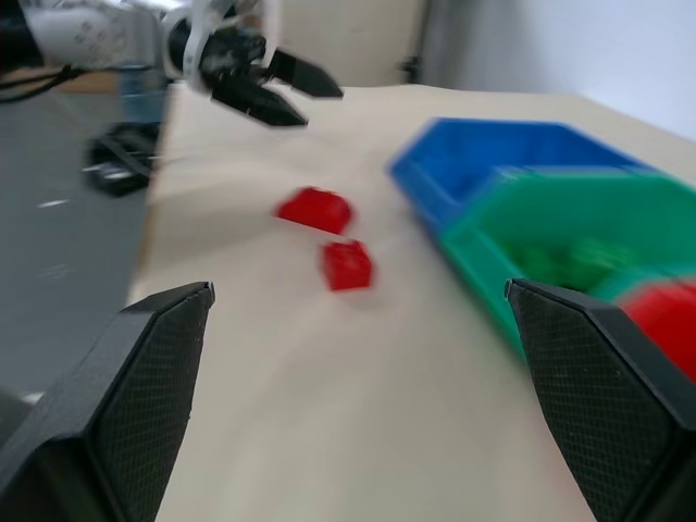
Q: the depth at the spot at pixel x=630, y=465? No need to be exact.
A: 62 millimeters
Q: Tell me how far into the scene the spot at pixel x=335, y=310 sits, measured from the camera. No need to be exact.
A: 273 millimeters
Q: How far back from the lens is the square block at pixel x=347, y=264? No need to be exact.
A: 287 millimeters
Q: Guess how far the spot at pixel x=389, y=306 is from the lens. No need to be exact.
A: 279 millimeters
